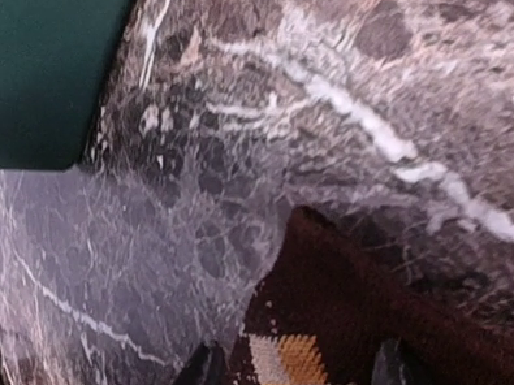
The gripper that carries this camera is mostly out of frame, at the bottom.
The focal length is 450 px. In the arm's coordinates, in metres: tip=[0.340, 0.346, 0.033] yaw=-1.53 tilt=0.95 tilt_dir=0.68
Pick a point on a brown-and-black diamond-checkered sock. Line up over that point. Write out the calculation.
Brown-and-black diamond-checkered sock: pixel (322, 314)
Going straight down, the gripper lands at: (361, 350)
Gap right in the image ≈ -0.012 m
Gap up in the image ≈ 0.007 m
Image right, in the arm's axes = (cos(yaw), sin(yaw)) = (cos(-1.53), sin(-1.53)) = (0.041, -0.999)
Image up, in the arm's axes = (-sin(yaw), cos(yaw)) = (0.999, 0.041)
Move = gap right × image right + gap up × image up = -0.012 × (0.041, -0.999) + 0.007 × (0.999, 0.041) = (0.007, 0.012) m
Target = tip + move = (0.340, 0.346) + (0.007, 0.012) = (0.347, 0.358) m
Distance to move = √(0.007² + 0.012²) = 0.014 m
Lined up already (within 0.02 m)? 0.014 < 0.02, so yes
